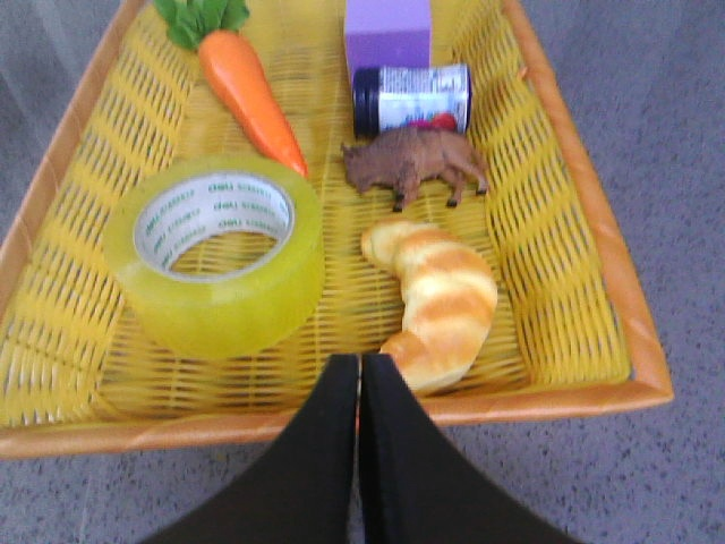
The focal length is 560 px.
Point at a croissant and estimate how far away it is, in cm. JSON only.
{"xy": [449, 294], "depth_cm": 26.9}
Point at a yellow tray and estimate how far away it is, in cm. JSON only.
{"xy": [572, 348], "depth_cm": 25.3}
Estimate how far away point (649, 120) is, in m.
0.418
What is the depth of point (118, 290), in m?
0.315
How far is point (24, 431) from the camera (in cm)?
21.7
